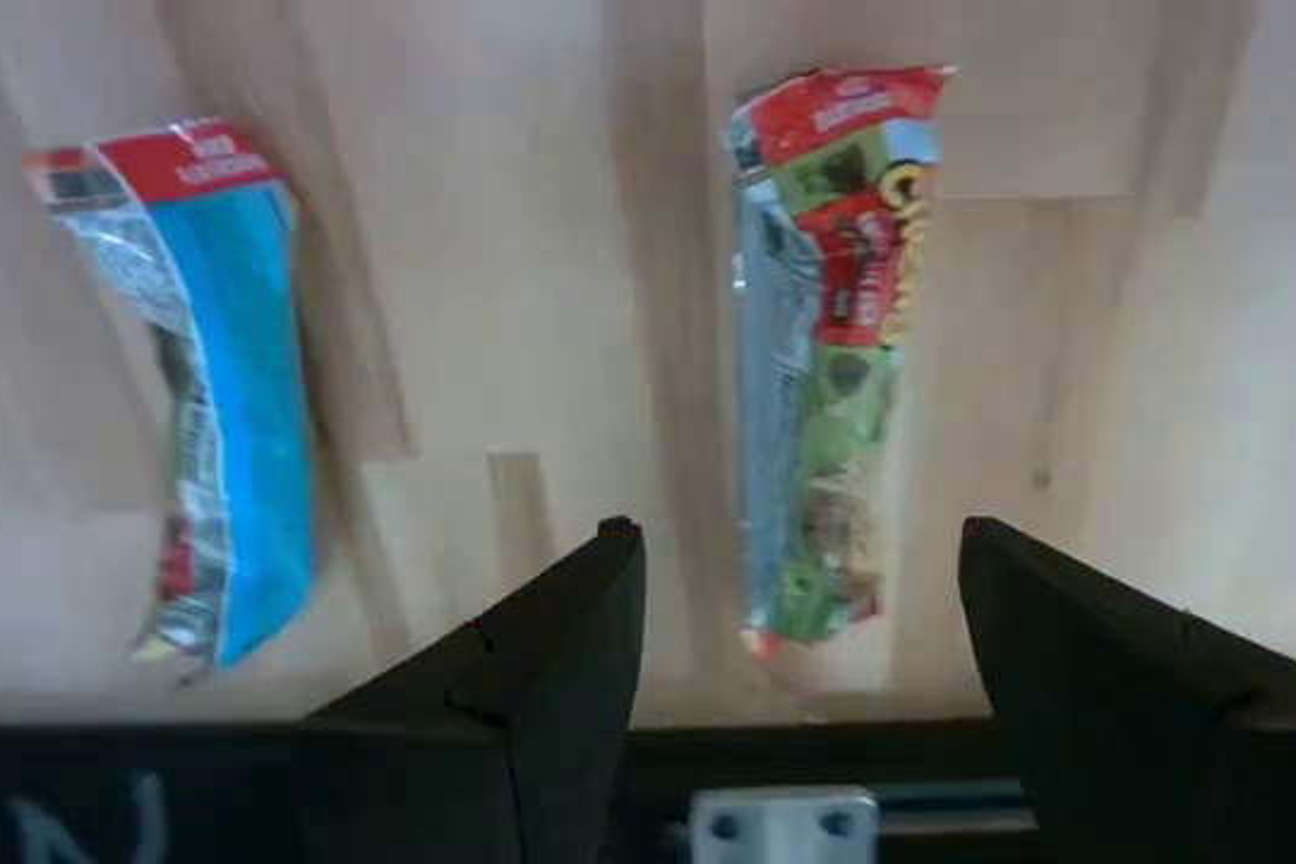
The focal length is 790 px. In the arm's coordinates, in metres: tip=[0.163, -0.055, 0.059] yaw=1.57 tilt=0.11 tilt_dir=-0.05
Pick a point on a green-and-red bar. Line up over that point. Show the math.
Green-and-red bar: pixel (822, 361)
Where the gripper would land: (805, 418)
Offset right in the picture ≈ 0.003 m
Offset up in the picture ≈ 0.012 m
Picture right, in the arm's axes = (cos(yaw), sin(yaw)) = (cos(1.57), sin(1.57)) = (0.001, 1.000)
Picture up, in the arm's axes = (-sin(yaw), cos(yaw)) = (-1.000, 0.001)
Move = offset right × picture right + offset up × picture up = 0.003 × (0.001, 1.000) + 0.012 × (-1.000, 0.001) = (-0.012, 0.003) m
Target = tip + move = (0.163, -0.055) + (-0.012, 0.003) = (0.151, -0.052) m
Length of the move = √((-0.012)² + 0.003²) = 0.012 m
Lined up to begin with (within 0.02 m)? 0.012 < 0.02, so yes
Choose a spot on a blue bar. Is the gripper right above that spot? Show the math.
Blue bar: pixel (212, 382)
Where the gripper would land: (805, 418)
Offset right in the picture ≈ -0.108 m
Offset up in the picture ≈ 0.010 m
Picture right, in the arm's axes = (cos(yaw), sin(yaw)) = (cos(1.57), sin(1.57)) = (0.001, 1.000)
Picture up, in the arm's axes = (-sin(yaw), cos(yaw)) = (-1.000, 0.001)
Move = offset right × picture right + offset up × picture up = -0.108 × (0.001, 1.000) + 0.010 × (-1.000, 0.001) = (-0.010, -0.108) m
Target = tip + move = (0.163, -0.055) + (-0.010, -0.108) = (0.153, -0.163) m
Length of the move = √((-0.010)² + (-0.108)²) = 0.108 m
Lined up (within 0.02 m)? 0.108 ≥ 0.02, so no
